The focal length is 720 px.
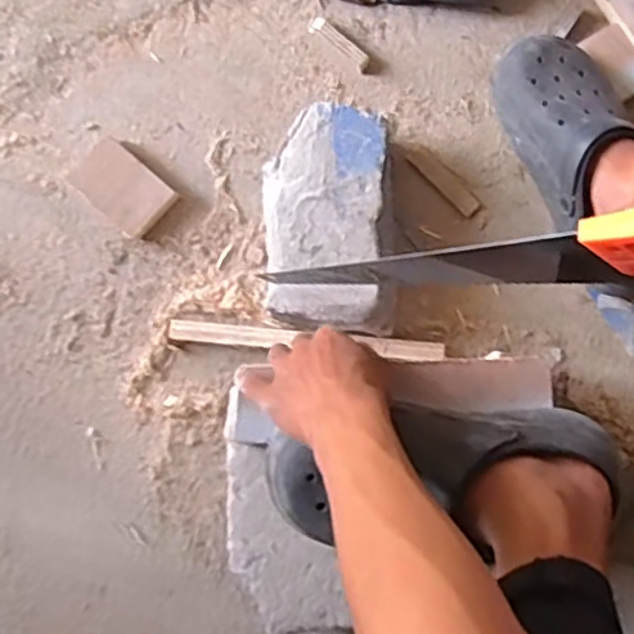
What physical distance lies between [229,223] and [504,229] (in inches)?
11.18

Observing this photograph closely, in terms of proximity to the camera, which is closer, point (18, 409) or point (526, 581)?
point (526, 581)

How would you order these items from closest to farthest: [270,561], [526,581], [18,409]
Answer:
1. [526,581]
2. [270,561]
3. [18,409]

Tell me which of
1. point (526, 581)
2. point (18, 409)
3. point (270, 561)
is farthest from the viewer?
point (18, 409)

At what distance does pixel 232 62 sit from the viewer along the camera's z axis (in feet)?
2.53

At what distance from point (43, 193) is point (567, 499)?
0.58 m

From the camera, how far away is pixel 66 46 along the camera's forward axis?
31.16 inches

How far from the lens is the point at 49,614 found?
2.455ft

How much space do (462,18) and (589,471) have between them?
484 mm

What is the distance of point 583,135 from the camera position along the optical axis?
62.6 centimetres

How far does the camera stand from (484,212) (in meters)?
0.73

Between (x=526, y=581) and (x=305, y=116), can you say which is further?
(x=305, y=116)

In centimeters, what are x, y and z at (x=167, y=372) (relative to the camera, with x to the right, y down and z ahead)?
(-13.8, 4.4, 75.0)

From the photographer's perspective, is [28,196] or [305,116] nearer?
[305,116]

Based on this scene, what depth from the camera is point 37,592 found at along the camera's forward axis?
2.468ft

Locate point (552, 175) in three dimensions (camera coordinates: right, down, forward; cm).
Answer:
(22.6, -13.6, 65.9)

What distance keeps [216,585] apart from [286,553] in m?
0.11

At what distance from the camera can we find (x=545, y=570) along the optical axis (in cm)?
45.1

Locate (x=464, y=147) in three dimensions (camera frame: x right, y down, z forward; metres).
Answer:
(0.158, -0.182, 0.735)

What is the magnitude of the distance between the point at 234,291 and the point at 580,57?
0.42 m

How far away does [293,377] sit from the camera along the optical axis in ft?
1.85

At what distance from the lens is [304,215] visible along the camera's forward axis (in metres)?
0.68

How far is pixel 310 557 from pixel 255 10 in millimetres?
549
